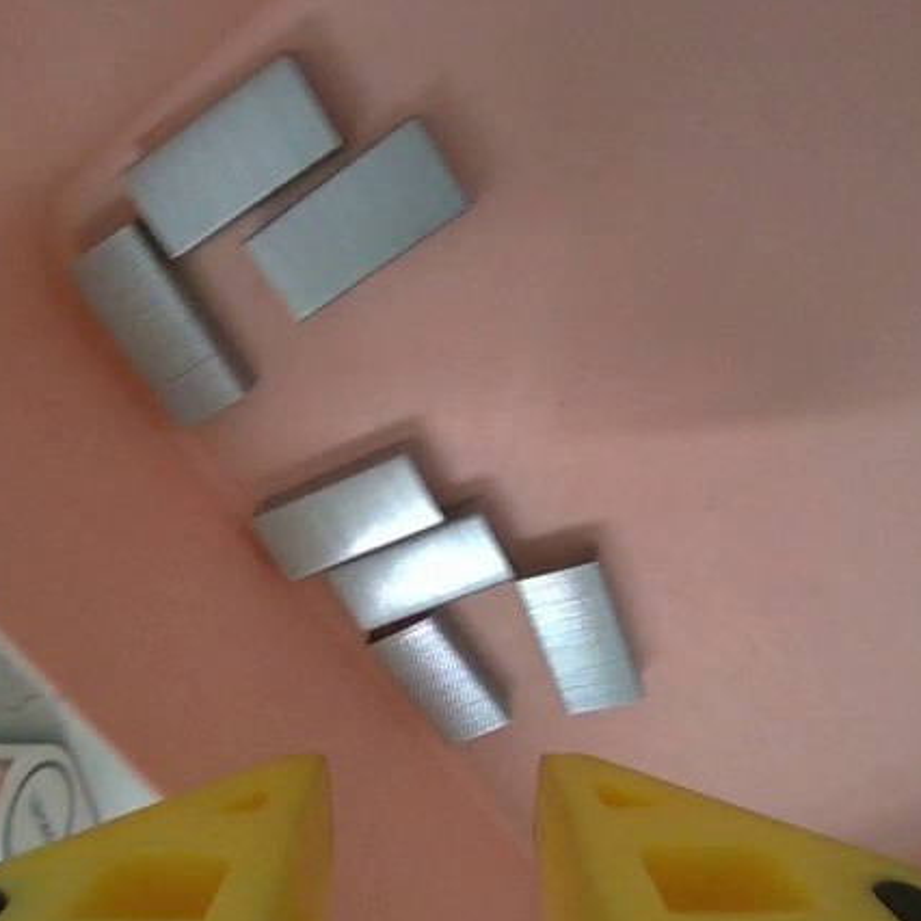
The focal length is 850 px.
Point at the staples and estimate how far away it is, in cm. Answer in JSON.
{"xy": [422, 569], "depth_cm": 13.1}
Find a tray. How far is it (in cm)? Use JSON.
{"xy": [772, 284], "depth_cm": 11.0}
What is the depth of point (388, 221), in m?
0.11
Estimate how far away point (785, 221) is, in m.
0.11
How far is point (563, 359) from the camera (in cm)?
11.8
